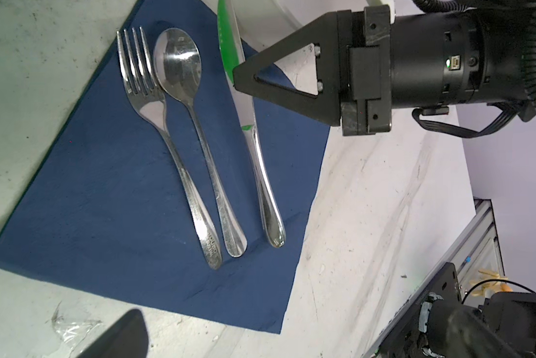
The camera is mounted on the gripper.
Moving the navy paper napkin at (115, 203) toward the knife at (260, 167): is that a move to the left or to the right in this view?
right

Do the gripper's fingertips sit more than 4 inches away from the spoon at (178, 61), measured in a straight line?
yes

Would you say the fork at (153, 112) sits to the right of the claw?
no

